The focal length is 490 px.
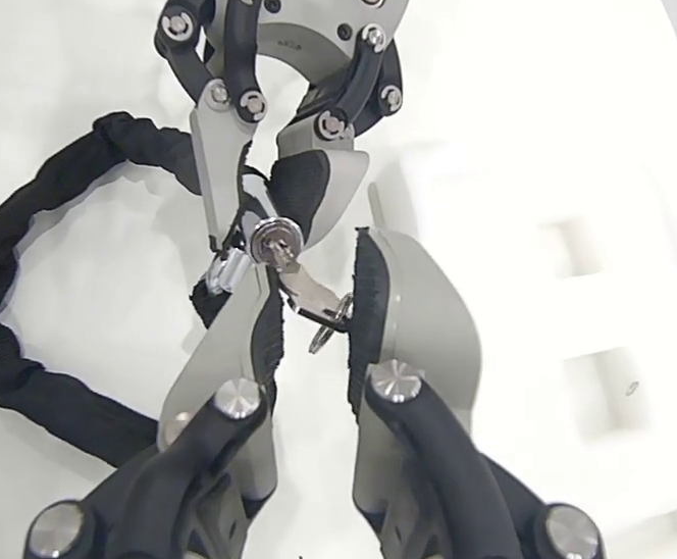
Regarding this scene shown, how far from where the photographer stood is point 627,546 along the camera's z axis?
0.880 ft

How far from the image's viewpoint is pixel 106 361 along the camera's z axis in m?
0.255

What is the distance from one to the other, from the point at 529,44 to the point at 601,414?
11.08 inches

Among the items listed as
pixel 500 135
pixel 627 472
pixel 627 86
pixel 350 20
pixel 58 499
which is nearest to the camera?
pixel 350 20

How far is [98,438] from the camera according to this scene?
22.7 cm

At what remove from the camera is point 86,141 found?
26.6 centimetres

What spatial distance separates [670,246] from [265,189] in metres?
0.285

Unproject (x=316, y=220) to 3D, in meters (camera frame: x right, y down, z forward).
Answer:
(-0.010, -0.019, 0.163)

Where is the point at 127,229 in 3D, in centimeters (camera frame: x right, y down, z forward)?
(-12.4, -2.8, 27.4)

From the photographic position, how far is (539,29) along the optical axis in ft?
1.264

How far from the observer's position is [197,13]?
5.80 inches

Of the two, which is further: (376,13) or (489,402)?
(489,402)

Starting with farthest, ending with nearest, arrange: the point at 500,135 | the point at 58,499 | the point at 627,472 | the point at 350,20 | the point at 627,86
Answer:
the point at 627,86 > the point at 500,135 > the point at 627,472 > the point at 58,499 > the point at 350,20

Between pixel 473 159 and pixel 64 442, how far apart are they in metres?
0.267

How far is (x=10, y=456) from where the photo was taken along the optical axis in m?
0.236

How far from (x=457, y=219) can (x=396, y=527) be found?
219 millimetres

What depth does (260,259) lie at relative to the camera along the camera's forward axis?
154 millimetres

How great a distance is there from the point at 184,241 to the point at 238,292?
0.182 metres

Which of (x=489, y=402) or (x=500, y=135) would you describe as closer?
(x=489, y=402)

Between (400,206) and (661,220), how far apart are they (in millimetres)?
186

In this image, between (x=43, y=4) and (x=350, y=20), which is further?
(x=43, y=4)

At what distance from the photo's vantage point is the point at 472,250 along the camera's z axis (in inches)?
11.00

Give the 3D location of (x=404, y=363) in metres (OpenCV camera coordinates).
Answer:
(0.011, 0.016, 0.089)
